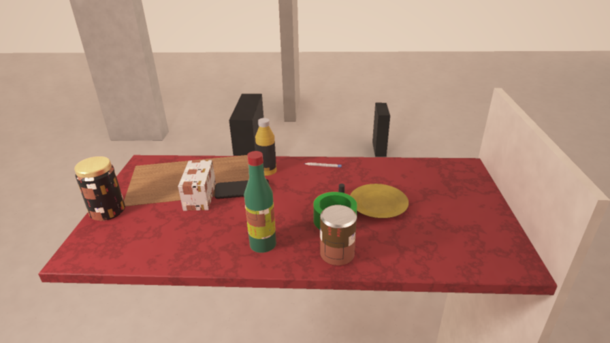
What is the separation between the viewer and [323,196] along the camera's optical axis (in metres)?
1.028

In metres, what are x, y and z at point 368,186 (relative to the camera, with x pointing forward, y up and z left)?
(1.121, -0.039, -0.169)

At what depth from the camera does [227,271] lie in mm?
884

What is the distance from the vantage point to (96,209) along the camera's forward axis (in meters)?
1.012

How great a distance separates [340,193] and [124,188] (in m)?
0.598

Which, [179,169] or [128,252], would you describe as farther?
[179,169]

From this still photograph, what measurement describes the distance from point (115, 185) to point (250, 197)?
0.381m

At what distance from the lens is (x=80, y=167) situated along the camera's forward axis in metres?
0.984

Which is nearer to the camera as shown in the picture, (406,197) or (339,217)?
(339,217)

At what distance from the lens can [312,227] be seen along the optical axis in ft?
3.289

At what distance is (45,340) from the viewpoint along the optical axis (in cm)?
180.2

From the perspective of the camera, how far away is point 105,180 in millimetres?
989

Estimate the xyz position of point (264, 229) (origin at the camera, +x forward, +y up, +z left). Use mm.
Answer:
(899, -124, 86)

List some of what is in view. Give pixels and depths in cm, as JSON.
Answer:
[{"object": "can", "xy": [338, 235], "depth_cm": 84.4}, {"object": "bottle", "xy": [259, 206], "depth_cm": 86.5}, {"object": "jar", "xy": [99, 188], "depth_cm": 98.6}, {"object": "box", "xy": [197, 185], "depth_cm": 102.8}]

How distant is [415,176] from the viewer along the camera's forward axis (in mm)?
1186

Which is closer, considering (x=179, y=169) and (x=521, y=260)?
(x=521, y=260)

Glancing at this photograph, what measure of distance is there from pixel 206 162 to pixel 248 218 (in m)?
0.291

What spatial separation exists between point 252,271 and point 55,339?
142.3 cm
